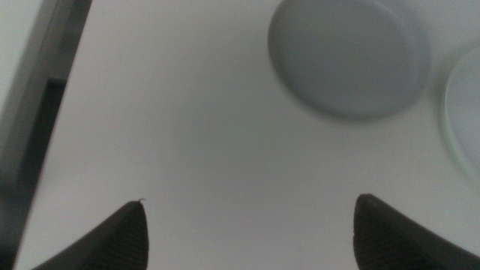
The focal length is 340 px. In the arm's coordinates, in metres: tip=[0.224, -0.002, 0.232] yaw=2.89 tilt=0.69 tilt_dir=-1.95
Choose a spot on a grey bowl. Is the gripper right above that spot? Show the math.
Grey bowl: at (349, 55)
Where the gripper would land: (224, 239)
Offset right in the picture: about 0.150 m
Offset up in the picture: about 0.205 m
Picture right, in the arm's axes = (cos(yaw), sin(yaw)) = (cos(2.89), sin(2.89)) = (-0.969, 0.249)
Picture up, in the arm's axes = (-sin(yaw), cos(yaw)) = (-0.249, -0.969)
Move = offset right * picture right + offset up * picture up = 0.150 * (-0.969, 0.249) + 0.205 * (-0.249, -0.969) = (-0.196, -0.161) m
Goal = tip + move = (0.224, -0.002) + (-0.196, -0.161) = (0.028, -0.163) m
Distance to move = sqrt((-0.196)^2 + (-0.161)^2) = 0.254 m
Lined up (within 0.02 m)? 0.254 >= 0.02, so no
